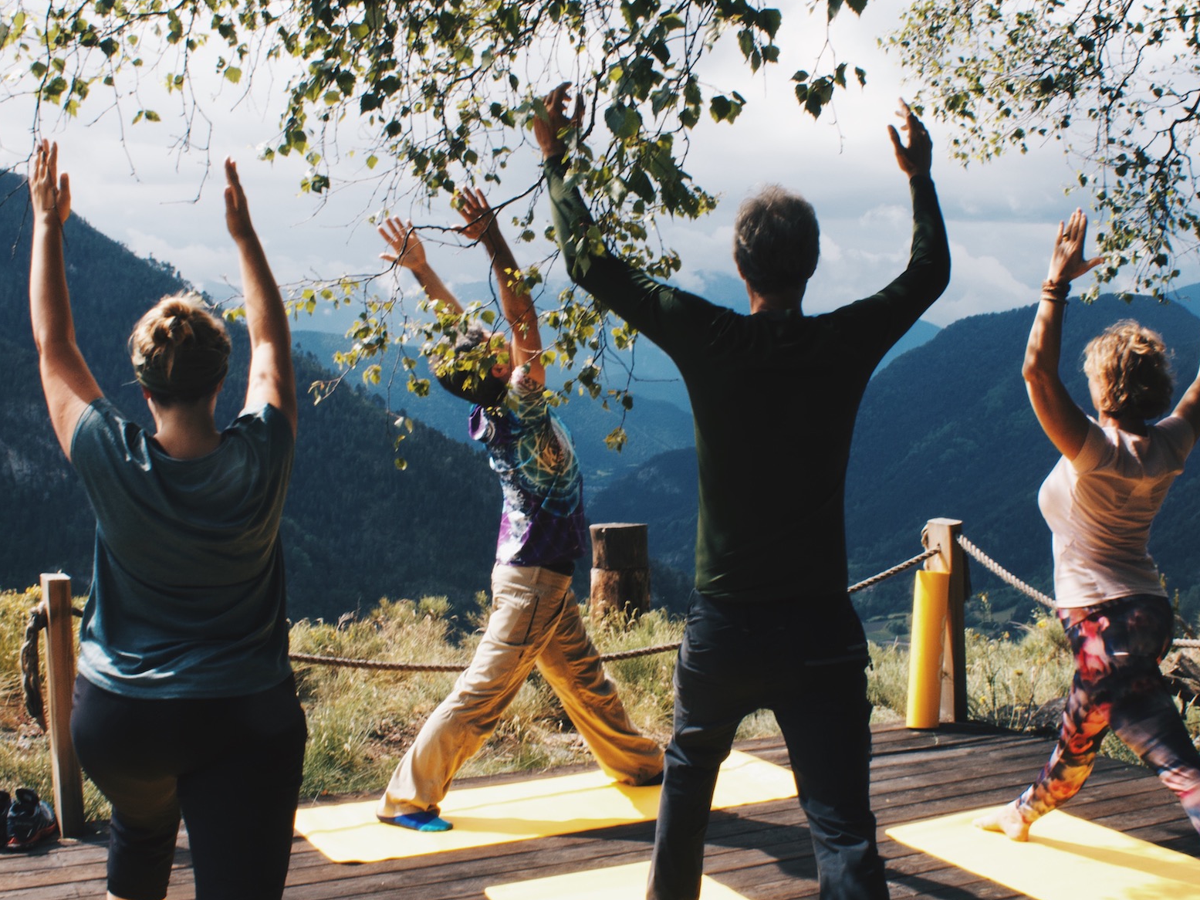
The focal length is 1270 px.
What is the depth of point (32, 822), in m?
4.379
